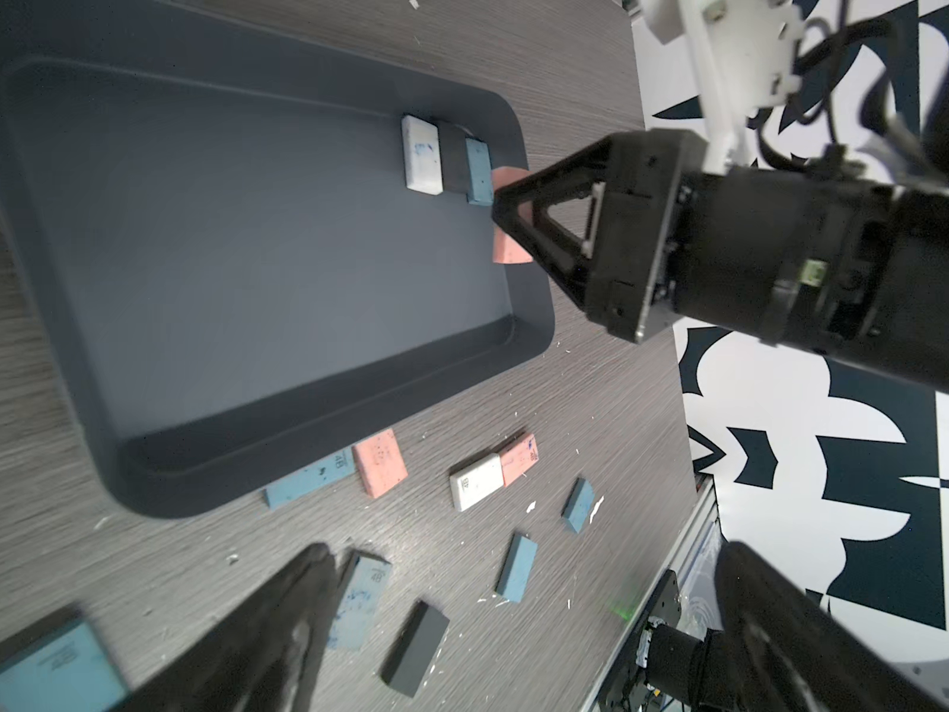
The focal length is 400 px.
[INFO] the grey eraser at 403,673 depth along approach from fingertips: 7.1 cm
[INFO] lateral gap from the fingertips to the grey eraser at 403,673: left by 7.2 cm
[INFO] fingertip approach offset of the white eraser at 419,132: 24.0 cm
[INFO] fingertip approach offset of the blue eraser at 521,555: 16.0 cm
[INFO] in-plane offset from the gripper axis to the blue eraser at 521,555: right by 0.3 cm, then down by 21.2 cm
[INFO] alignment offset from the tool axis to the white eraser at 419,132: left by 6.7 cm, then up by 8.6 cm
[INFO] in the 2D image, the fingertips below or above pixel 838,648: above
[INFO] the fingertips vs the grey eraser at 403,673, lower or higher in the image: higher
